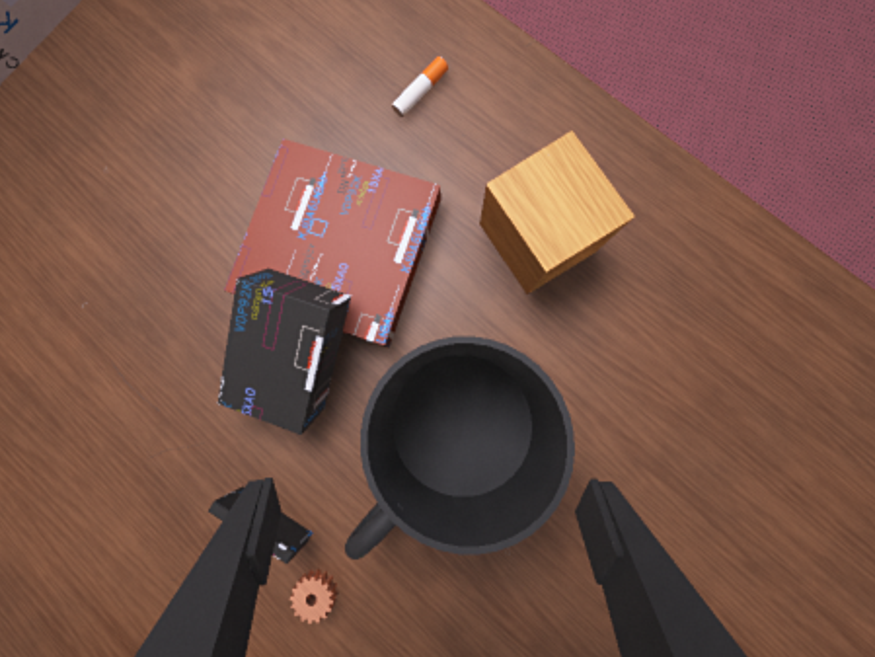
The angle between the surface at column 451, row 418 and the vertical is 90°.
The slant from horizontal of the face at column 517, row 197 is 0°.
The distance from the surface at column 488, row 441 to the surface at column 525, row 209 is 0.135 metres.
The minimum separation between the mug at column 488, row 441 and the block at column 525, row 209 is 0.045 metres.
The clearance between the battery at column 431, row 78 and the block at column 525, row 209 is 0.088 metres.
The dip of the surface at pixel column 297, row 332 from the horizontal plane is 24°.
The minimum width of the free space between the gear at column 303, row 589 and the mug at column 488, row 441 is 0.046 metres.
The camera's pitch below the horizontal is 83°.
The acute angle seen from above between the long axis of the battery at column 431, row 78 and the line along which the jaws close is 47°.
